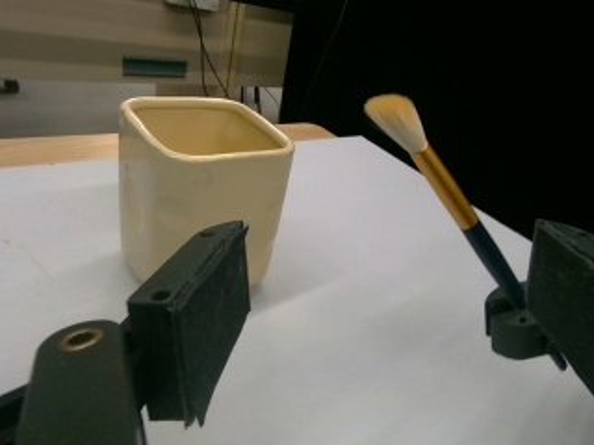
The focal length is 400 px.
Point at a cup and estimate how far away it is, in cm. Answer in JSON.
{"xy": [206, 138], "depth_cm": 27.6}
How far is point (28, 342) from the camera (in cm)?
21.0
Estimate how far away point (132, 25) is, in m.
1.256
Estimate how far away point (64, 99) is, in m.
1.784
